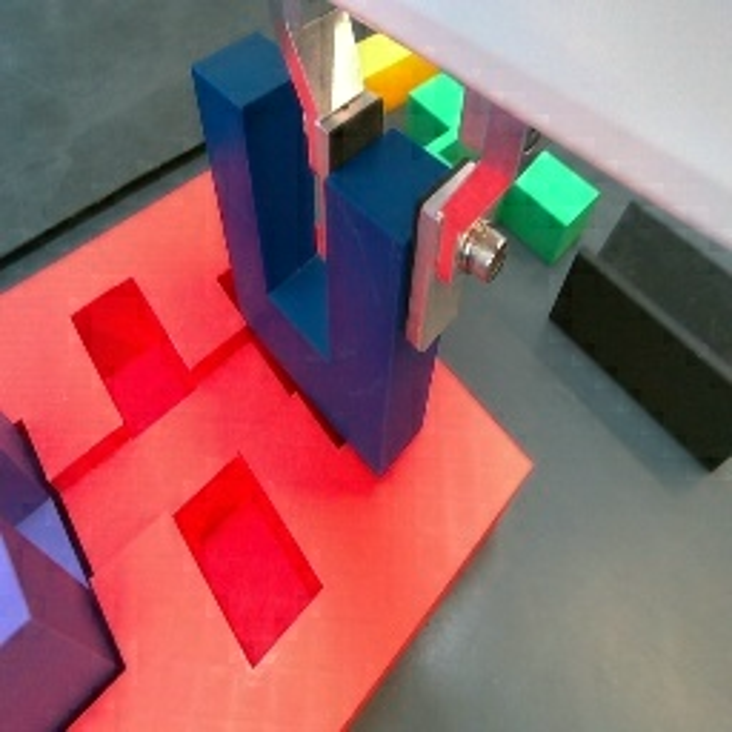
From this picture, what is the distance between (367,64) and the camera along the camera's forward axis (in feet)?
1.270

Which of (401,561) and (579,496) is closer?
(401,561)

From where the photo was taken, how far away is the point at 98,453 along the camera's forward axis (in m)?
0.203

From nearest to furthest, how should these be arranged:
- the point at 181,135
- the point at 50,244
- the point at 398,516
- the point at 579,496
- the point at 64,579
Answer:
the point at 64,579, the point at 398,516, the point at 579,496, the point at 50,244, the point at 181,135

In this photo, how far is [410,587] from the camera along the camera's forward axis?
0.585 feet

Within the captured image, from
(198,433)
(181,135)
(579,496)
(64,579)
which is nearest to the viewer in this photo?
(64,579)

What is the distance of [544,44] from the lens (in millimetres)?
63

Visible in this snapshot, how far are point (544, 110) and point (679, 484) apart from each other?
0.875ft

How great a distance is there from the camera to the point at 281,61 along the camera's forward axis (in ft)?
0.544

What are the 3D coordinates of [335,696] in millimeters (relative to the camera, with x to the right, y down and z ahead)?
(-8, 89, 161)

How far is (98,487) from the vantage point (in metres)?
0.200

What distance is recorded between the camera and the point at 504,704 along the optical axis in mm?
208

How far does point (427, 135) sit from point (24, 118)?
0.304m

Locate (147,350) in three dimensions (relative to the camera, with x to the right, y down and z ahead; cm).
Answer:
(-13.0, -0.9, 27.5)

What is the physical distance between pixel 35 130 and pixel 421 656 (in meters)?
0.360

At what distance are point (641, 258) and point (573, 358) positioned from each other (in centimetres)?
8.1

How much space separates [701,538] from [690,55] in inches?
10.51

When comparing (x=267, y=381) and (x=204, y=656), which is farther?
(x=267, y=381)

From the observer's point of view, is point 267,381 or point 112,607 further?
point 267,381

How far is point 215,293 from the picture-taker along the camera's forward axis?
24.1 cm

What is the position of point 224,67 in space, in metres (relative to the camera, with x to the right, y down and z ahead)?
(-0.049, -0.083, 0.163)

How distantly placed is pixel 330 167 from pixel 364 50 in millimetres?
313

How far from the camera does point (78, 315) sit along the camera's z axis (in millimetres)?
233
